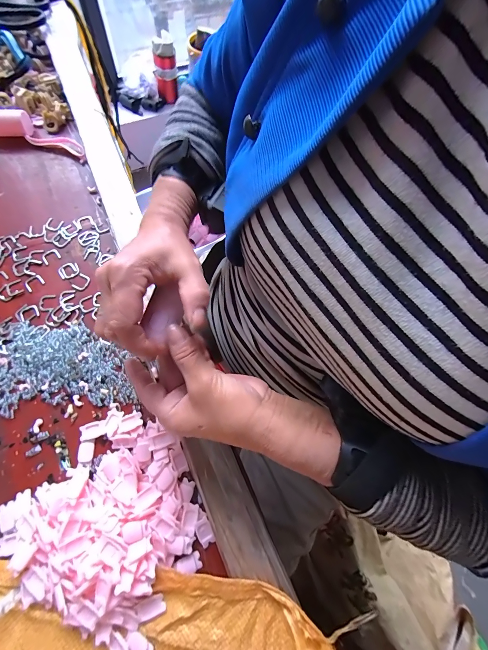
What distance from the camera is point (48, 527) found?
24.5 centimetres

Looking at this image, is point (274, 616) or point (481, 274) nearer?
point (481, 274)

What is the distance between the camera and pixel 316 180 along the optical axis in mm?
147

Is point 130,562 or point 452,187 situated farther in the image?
point 130,562

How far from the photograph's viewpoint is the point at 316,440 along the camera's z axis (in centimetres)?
20.7

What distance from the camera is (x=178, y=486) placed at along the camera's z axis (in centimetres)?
27.2

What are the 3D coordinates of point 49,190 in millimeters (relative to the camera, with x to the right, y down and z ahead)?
(-268, -187, 345)

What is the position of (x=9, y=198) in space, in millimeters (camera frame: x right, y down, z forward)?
(-314, -170, 332)

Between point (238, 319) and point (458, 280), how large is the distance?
0.209m

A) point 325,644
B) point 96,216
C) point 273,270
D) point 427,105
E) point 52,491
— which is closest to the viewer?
point 427,105

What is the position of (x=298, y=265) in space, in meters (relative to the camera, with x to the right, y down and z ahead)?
(0.031, -0.037, 0.163)

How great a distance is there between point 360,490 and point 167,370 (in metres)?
0.167

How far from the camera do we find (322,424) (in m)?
0.223

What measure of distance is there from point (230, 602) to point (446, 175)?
331 millimetres

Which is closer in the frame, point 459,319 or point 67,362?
point 459,319

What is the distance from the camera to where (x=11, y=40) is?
36.2cm

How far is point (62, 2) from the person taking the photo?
389 millimetres

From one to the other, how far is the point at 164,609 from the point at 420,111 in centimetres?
37.5

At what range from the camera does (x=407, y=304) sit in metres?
0.138

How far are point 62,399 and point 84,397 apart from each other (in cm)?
2.2

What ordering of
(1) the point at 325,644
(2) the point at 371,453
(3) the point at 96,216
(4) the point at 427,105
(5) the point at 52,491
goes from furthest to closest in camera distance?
1. (3) the point at 96,216
2. (5) the point at 52,491
3. (1) the point at 325,644
4. (2) the point at 371,453
5. (4) the point at 427,105

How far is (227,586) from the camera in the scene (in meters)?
0.246

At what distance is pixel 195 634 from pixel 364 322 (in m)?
0.288
